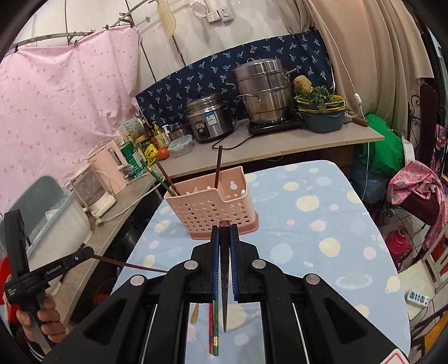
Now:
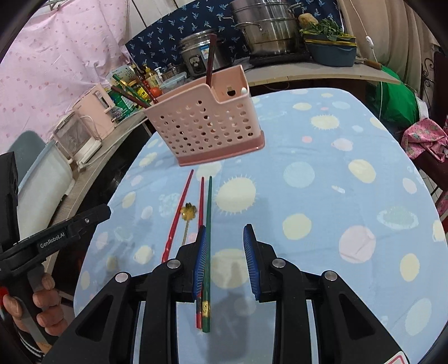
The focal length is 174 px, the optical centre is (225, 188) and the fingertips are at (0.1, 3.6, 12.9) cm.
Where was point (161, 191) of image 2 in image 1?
[178, 258]
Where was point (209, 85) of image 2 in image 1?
[217, 185]
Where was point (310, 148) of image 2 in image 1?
[292, 231]
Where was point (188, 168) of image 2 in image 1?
[199, 241]
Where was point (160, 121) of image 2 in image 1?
[178, 208]
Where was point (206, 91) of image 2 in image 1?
[215, 193]
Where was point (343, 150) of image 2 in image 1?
[317, 231]
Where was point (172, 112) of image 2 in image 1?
[189, 203]
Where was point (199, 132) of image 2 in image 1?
[209, 219]
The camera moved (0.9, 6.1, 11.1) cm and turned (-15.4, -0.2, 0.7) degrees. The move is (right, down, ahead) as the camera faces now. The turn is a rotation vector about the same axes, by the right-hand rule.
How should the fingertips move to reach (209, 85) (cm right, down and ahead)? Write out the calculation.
Same point in image 1: (217, 185)
Lens distortion: too large to triangulate
Estimated depth: about 24.6 cm
Right of the camera: about -2.5 cm
Down from the camera: about -16.6 cm
Offset = (right, down, depth) - fingertips = (-2.5, -16.6, 24.6) - (0.1, 3.6, 12.9) = (-2.6, -20.2, 11.7) cm
Would closing now pinch that exact spot? no
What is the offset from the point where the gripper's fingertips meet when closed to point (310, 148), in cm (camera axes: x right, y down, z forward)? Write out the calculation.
Same point in image 1: (292, 231)
Lens distortion: too large to triangulate
Estimated depth: about 25.8 cm
Right of the camera: about 14.1 cm
Down from the camera: about -6.5 cm
Offset = (right, down, depth) - fingertips = (14.1, -6.5, 25.8) - (0.1, 3.6, 12.9) = (14.0, -10.1, 12.9) cm
Would closing now pinch that exact spot? no
